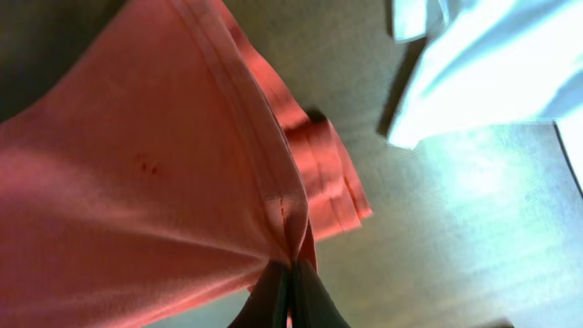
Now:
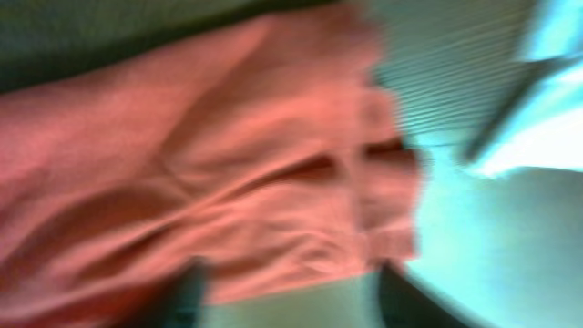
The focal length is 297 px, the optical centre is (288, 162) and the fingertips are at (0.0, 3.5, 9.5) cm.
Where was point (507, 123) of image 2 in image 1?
[404, 97]
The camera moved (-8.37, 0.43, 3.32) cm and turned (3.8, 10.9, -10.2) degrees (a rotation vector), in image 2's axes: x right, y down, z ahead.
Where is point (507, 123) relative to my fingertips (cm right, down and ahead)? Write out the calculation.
Match in image 1: (404, 97)
Lens distortion: small
With the camera's turn undone = (404, 97) rotated by (-3.8, -10.9, 10.2) degrees = (349, 136)
Shift in x = 349 - 507 = -158 px
Pixels from centre = 349 - 288 = 61 px
Depth = (focal length * move right - pixels from centre * move ahead) / shift = (297 * (-8.37) - 61 * 3.32) / (-158) = (-2485.89 - 202.52) / (-158) = -2688.41 / (-158) = 17.0 cm
Right of the camera: about 12.7 cm
Down from the camera: about -2.3 cm
Offset = (right, down, depth) - fingertips = (12.7, -2.3, 17.0) - (0.0, 3.5, 9.5) = (12.7, -5.8, 7.5) cm
Between the fingers? no
